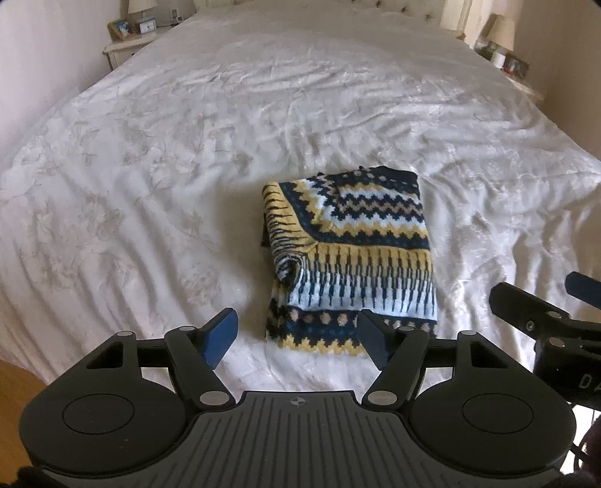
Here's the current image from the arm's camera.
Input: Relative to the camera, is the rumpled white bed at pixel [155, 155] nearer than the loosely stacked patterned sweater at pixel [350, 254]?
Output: No.
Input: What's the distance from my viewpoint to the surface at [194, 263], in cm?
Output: 32.5
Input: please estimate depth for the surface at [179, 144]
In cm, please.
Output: 45.7
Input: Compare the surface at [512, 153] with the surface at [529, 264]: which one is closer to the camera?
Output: surface at [529, 264]
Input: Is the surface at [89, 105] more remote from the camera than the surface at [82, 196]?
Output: Yes.
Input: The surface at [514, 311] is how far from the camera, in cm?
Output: 10.6
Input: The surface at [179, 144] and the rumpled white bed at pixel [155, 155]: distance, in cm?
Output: 4.8
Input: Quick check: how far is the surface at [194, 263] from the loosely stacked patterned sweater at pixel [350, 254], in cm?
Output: 18.2
